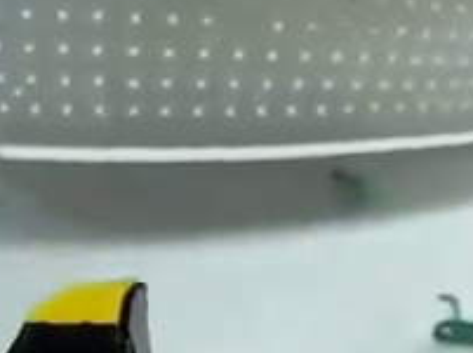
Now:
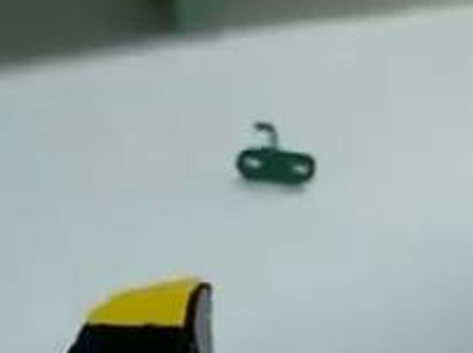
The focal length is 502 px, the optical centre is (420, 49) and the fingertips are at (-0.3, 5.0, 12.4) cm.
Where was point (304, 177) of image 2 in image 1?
out of view
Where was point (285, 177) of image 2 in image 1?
[468, 342]
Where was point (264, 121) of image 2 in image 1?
[447, 293]
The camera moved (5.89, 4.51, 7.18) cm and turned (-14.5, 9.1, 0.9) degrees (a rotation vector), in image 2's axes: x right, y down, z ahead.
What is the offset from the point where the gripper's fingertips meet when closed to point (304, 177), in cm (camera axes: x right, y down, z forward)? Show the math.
In image 1: out of view, so can't triangulate
Depth by eye ≈ 26.8 cm
Right of the camera ≈ -6.4 cm
Down from the camera ≈ 7.1 cm
From the fingertips = (right, down, depth) - fingertips = (-6.4, 7.1, 26.8) - (-0.3, 5.0, 12.4) = (-6.1, 2.1, 14.4) cm
Between the fingers? no
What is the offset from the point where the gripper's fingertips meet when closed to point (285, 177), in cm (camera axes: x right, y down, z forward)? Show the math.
In image 1: (468, 342)
Lens distortion: too large to triangulate
Depth by eye ≈ 26.4 cm
Right of the camera ≈ -7.4 cm
Down from the camera ≈ 7.1 cm
From the fingertips = (right, down, depth) - fingertips = (-7.4, 7.1, 26.4) - (-0.3, 5.0, 12.4) = (-7.1, 2.1, 14.0) cm
Between the fingers? no
